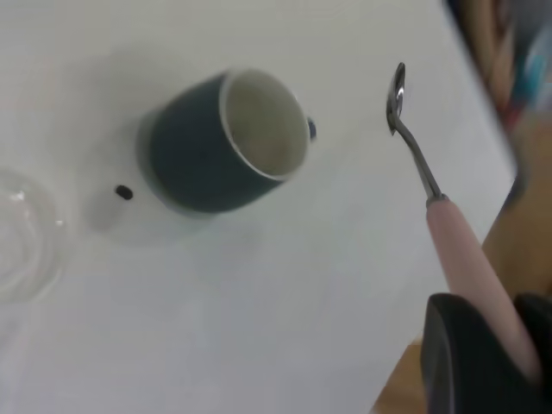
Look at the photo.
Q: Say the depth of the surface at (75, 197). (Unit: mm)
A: around 345 mm
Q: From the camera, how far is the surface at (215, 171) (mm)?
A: around 354 mm
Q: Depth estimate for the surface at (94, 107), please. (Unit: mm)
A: around 371 mm
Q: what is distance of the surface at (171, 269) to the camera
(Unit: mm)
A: around 380 mm
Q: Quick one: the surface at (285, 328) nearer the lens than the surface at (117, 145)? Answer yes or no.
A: no
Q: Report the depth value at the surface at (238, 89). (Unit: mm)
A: around 374 mm
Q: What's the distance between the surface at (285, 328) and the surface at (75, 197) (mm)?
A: around 201 mm
